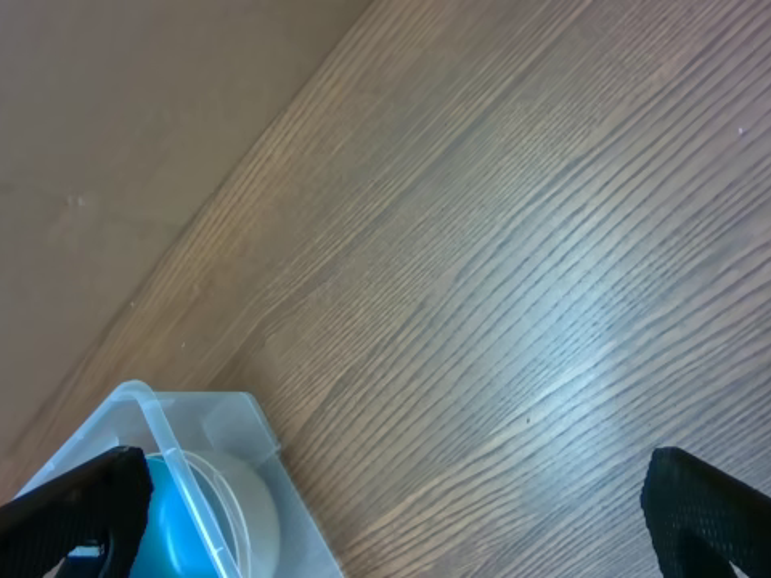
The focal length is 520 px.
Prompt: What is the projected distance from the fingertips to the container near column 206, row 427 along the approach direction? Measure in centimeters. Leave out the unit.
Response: 31.1

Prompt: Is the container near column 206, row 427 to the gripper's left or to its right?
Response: left

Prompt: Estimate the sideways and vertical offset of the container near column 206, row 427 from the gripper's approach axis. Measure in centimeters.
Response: 17.2 left and 24.8 down

